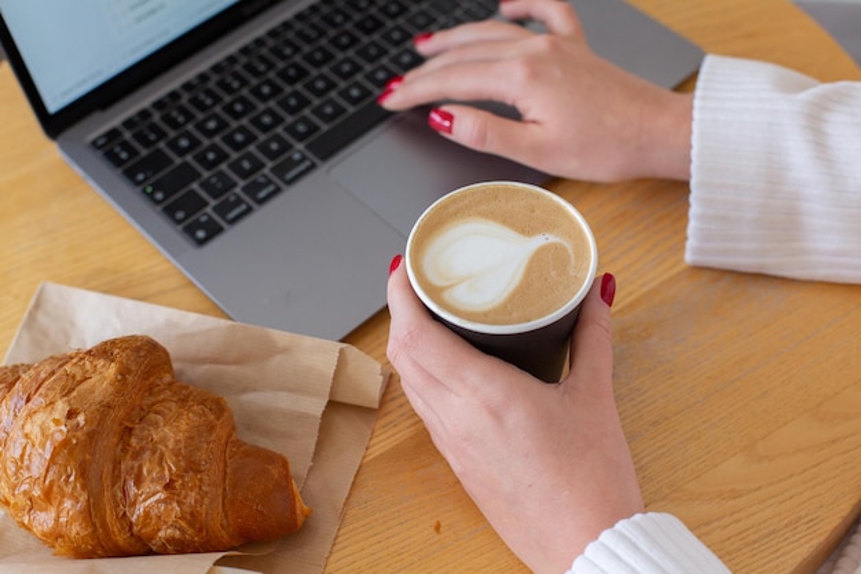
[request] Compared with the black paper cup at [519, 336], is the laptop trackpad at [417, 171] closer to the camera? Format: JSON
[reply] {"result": false}
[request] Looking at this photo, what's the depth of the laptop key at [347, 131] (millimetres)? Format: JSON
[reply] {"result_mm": 832}
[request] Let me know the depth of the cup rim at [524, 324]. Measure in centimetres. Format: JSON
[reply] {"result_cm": 61.5}
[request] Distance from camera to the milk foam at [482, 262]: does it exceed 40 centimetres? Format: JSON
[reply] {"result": true}
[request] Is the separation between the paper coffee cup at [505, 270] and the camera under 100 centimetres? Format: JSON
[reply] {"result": true}
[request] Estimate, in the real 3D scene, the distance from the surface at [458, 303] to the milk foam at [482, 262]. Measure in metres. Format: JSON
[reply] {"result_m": 0.024}
